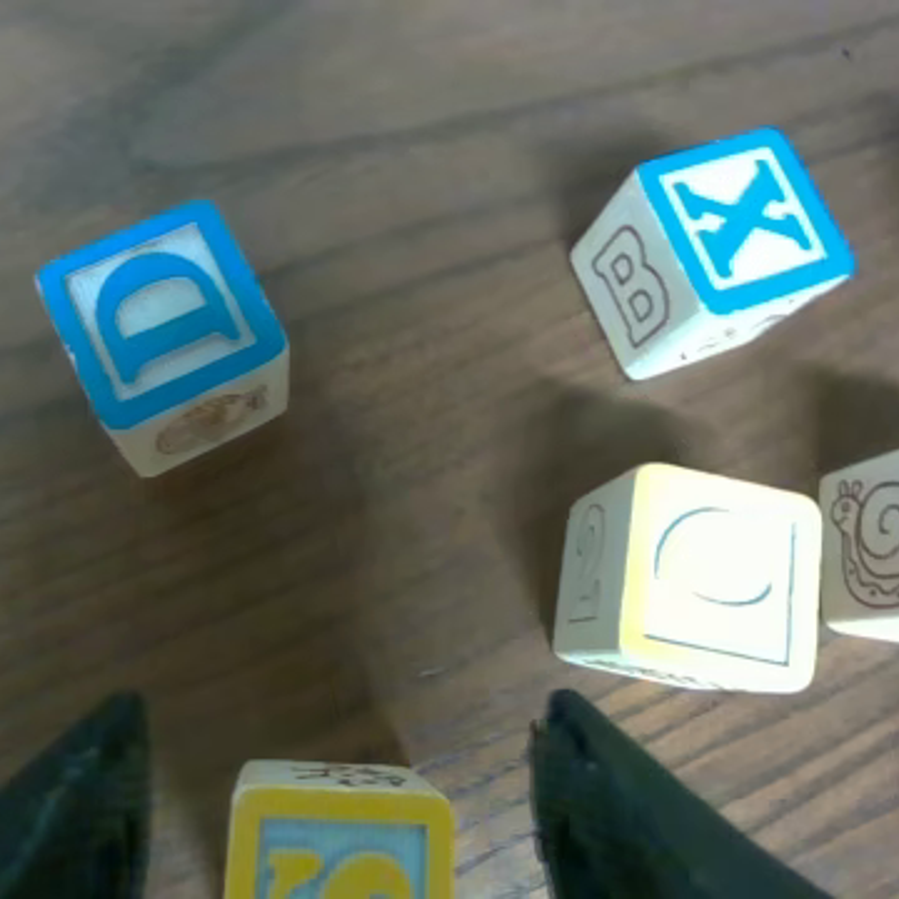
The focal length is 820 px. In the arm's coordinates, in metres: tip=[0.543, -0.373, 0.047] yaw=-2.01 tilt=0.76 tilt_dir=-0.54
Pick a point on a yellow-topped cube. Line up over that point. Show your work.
Yellow-topped cube: pixel (343, 827)
Where the gripper would land: (302, 725)
Gap right in the image ~ 0.004 m
Gap up in the image ~ -0.011 m
Image right, in the arm's axes = (cos(yaw), sin(yaw)) = (cos(-2.01), sin(-2.01)) = (-0.425, -0.905)
Image up, in the arm's axes = (-sin(yaw), cos(yaw)) = (0.905, -0.425)
Move = gap right * image right + gap up * image up = 0.004 * (-0.425, -0.905) + (-0.011) * (0.905, -0.425) = (-0.012, 0.001) m
Target = tip + move = (0.543, -0.373) + (-0.012, 0.001) = (0.531, -0.372) m
Distance to move = sqrt((-0.012)**2 + 0.001**2) = 0.012 m
Lined up to begin with (within 0.02 m)? 0.012 < 0.02, so yes
